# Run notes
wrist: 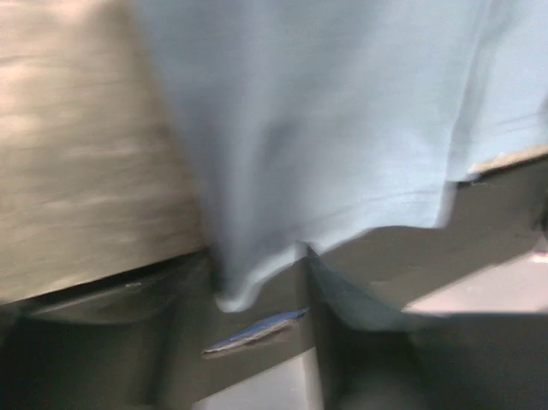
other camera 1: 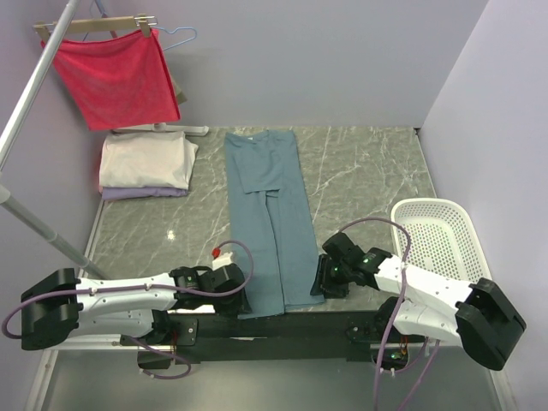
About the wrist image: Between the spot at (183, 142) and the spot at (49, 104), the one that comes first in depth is the spot at (49, 104).
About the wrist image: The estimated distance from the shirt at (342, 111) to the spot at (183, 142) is 6.4 centimetres.
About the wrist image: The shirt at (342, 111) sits 13.5 centimetres from the camera.
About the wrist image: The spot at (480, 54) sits 14.8 centimetres from the camera.
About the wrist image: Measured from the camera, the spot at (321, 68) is 11.9 centimetres away.
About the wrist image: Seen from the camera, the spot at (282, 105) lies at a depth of 12.1 centimetres.
